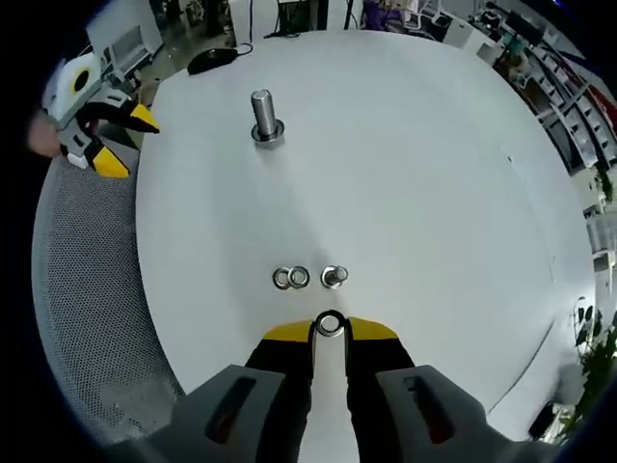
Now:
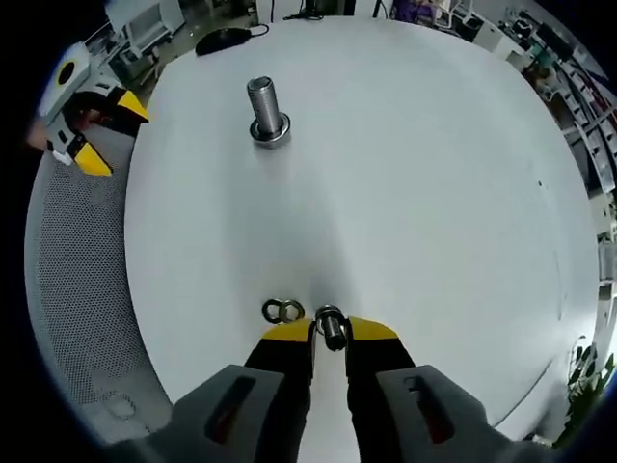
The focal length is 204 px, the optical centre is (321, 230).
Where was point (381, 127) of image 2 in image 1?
[358, 126]
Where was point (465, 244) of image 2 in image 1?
[441, 214]
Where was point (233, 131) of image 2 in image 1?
[233, 137]
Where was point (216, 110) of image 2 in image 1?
[216, 120]
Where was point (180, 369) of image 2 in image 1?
[193, 356]
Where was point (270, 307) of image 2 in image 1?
[278, 278]
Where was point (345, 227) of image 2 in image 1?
[336, 206]
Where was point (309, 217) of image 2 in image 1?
[306, 200]
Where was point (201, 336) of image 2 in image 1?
[214, 316]
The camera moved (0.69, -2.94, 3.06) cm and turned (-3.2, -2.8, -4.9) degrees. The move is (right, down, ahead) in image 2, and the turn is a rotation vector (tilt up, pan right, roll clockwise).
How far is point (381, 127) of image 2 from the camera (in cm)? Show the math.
Same point in image 1: (358, 126)
Lens distortion: too large to triangulate
Depth ≈ 18.2 cm
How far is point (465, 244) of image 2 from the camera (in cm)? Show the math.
Same point in image 1: (441, 214)
Lens distortion: too large to triangulate
Depth ≈ 15.9 cm
